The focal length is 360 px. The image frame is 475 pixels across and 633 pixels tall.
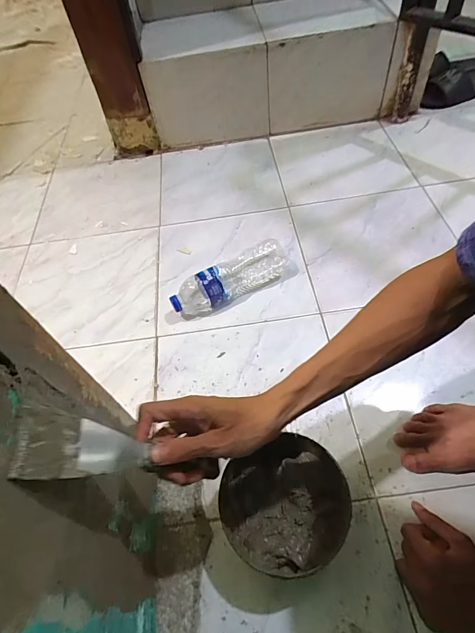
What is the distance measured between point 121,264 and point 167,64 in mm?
488

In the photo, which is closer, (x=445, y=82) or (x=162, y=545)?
(x=162, y=545)

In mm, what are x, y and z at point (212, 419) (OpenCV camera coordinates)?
(-23, 94, 331)

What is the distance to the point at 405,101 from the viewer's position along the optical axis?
910 mm

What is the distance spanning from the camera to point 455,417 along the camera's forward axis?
19.76 inches

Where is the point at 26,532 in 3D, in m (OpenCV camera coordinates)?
(-0.135, 0.138, 0.231)

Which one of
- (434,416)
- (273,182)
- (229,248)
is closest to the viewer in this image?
(434,416)

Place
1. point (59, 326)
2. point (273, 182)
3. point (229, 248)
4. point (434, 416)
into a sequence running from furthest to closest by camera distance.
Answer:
point (273, 182)
point (229, 248)
point (59, 326)
point (434, 416)

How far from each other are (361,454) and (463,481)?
130 mm

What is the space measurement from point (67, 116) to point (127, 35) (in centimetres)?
45.1

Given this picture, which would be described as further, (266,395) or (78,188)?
(78,188)

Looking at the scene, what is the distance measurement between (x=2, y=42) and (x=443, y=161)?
172.4 cm

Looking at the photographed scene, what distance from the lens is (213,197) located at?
0.846 metres

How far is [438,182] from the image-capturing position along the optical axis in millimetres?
811

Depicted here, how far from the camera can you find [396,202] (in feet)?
2.593

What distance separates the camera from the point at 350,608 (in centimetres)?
41.8

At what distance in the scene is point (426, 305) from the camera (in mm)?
353

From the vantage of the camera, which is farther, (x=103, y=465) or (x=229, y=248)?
(x=229, y=248)

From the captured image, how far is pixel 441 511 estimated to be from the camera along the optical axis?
0.462 m

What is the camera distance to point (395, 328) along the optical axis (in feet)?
1.169

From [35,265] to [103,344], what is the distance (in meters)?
0.288

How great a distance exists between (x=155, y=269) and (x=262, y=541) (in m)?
0.523

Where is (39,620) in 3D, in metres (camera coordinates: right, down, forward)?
(-0.124, 0.191, 0.228)
